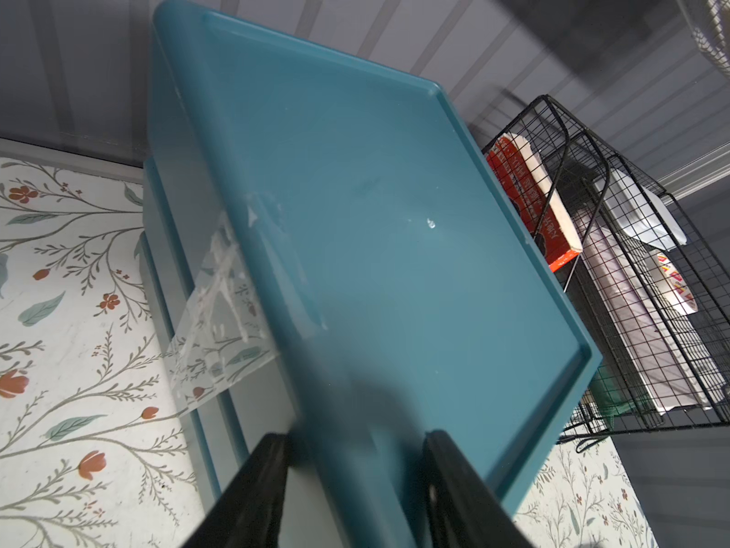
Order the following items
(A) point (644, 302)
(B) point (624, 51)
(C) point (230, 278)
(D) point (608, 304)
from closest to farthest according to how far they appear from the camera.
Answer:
(C) point (230, 278) → (B) point (624, 51) → (A) point (644, 302) → (D) point (608, 304)

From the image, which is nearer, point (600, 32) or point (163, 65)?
point (163, 65)

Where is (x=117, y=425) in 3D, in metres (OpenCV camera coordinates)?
(-0.178, 0.102, 0.211)

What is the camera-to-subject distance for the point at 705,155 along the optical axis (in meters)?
0.530

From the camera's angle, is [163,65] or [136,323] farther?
[136,323]

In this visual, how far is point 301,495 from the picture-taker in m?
0.082

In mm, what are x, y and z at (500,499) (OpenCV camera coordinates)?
(43, 68, 101)

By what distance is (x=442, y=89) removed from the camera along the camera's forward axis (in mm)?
218

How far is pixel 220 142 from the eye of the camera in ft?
0.314

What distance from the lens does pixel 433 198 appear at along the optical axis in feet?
0.535

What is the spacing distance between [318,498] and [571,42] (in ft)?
1.357

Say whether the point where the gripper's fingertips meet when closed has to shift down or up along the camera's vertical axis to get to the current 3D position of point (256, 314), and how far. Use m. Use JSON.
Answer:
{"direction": "up", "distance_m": 0.039}

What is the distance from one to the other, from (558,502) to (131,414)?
52.7cm

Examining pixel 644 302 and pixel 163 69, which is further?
pixel 644 302

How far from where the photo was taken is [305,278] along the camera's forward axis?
3.44 inches

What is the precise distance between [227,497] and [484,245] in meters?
0.156

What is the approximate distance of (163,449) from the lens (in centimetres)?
22.1

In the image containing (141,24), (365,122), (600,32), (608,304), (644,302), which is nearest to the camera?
(365,122)

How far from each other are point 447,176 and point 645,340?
37.3 centimetres

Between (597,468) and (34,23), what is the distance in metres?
0.822

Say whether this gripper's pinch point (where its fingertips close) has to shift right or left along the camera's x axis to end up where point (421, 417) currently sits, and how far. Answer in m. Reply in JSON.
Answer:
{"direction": "right", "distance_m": 0.023}

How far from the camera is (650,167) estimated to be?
533 mm

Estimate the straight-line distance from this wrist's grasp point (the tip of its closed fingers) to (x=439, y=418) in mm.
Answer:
32

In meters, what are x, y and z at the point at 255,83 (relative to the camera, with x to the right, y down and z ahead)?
(-0.045, -0.072, 0.122)

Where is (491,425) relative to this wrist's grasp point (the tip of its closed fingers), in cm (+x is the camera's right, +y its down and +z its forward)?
(5.2, 0.4, 2.4)

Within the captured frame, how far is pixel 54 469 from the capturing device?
18.7cm

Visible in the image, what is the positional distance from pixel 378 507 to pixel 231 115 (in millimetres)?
117
